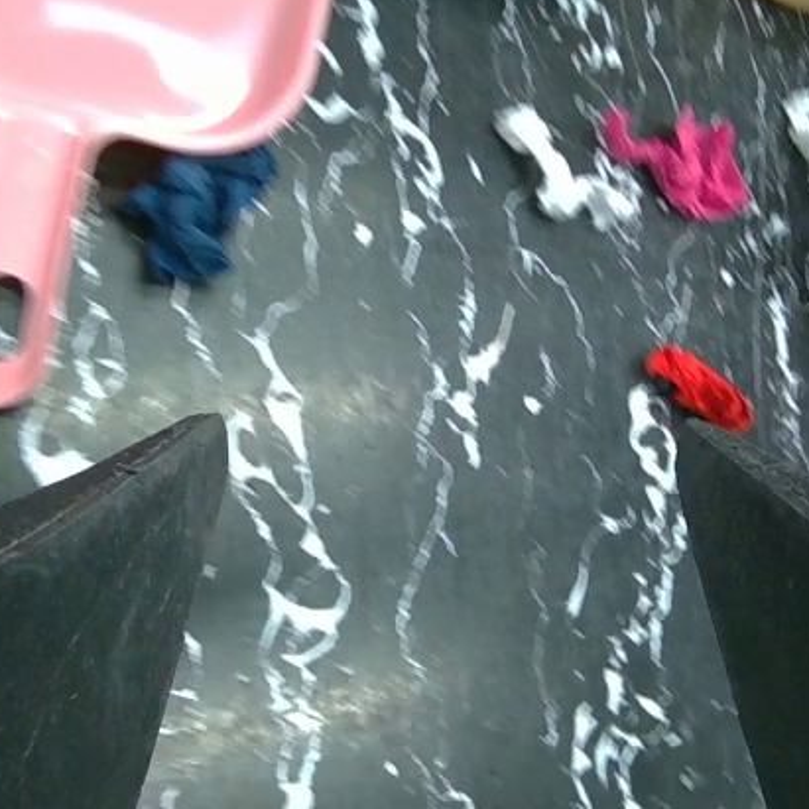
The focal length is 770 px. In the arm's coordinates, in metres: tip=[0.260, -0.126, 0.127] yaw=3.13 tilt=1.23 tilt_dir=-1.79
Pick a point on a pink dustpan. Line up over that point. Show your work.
Pink dustpan: at (101, 2)
Spot straight below the gripper: (272, 490)
Gap right in the image ≈ -0.071 m
Gap up in the image ≈ 0.131 m
Image right, in the arm's axes = (cos(yaw), sin(yaw)) = (cos(3.13), sin(3.13)) = (-1.000, 0.012)
Image up, in the arm's axes = (-sin(yaw), cos(yaw)) = (-0.012, -1.000)
Move = gap right × image right + gap up × image up = -0.071 × (-1.000, 0.012) + 0.131 × (-0.012, -1.000) = (0.069, -0.132) m
New position = tip + move = (0.260, -0.126) + (0.069, -0.132) = (0.329, -0.258) m
Distance to move = √(0.069² + (-0.132)²) = 0.149 m
Already lined up (within 0.02 m)? 0.149 ≥ 0.02, so no
